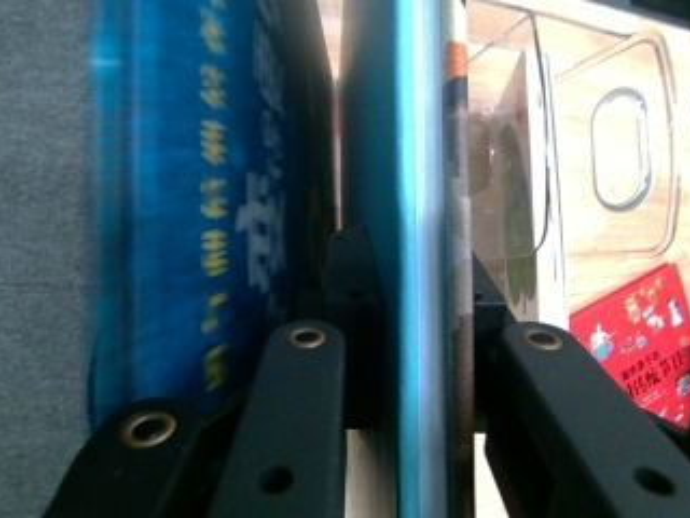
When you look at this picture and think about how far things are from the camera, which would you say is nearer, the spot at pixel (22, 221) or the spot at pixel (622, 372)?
The spot at pixel (622, 372).

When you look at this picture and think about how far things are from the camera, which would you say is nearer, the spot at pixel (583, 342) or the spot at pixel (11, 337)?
The spot at pixel (583, 342).

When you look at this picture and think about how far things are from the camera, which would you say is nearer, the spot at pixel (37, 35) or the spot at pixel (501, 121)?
The spot at pixel (501, 121).

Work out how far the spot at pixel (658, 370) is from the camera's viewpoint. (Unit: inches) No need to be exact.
About 18 inches.

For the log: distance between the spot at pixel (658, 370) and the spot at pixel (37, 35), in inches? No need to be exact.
About 42 inches.

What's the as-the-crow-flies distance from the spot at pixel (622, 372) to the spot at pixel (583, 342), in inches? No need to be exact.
About 2 inches.

